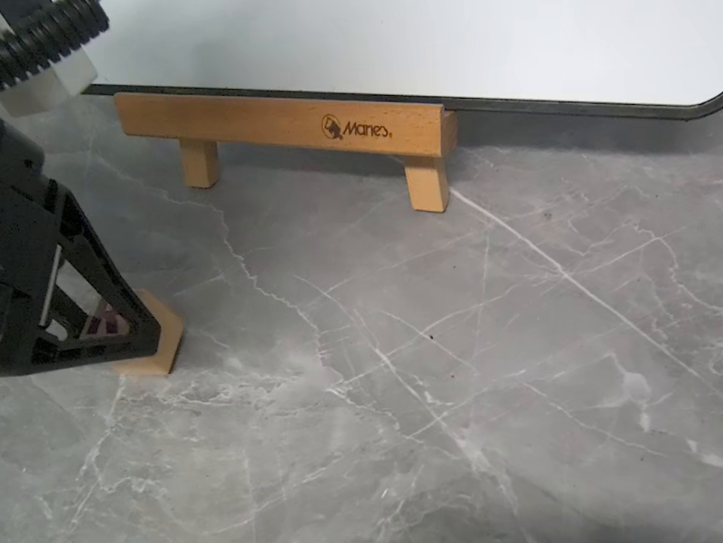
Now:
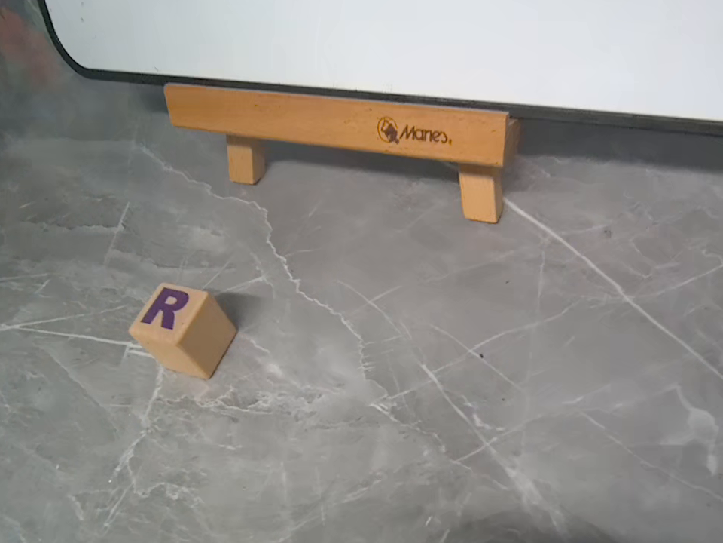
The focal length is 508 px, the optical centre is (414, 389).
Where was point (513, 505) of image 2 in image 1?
[463, 473]
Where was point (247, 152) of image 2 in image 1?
[201, 156]
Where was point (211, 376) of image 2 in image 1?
[171, 373]
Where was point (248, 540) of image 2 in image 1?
[214, 524]
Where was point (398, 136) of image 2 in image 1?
[342, 132]
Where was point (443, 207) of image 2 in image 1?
[393, 200]
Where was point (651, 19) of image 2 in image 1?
[567, 11]
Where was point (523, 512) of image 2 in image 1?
[472, 478]
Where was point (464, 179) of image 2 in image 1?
[410, 172]
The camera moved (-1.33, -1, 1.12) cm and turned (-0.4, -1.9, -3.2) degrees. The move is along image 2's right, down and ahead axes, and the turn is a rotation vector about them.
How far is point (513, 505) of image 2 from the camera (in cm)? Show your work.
Match in image 1: (463, 473)
Lens distortion: small, but non-square pixels can throw off triangulation
Depth ~ 19.6 cm
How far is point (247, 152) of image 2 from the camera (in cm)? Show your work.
Match in image 1: (201, 156)
Lens distortion: small, but non-square pixels can throw off triangulation
Depth ~ 30.2 cm
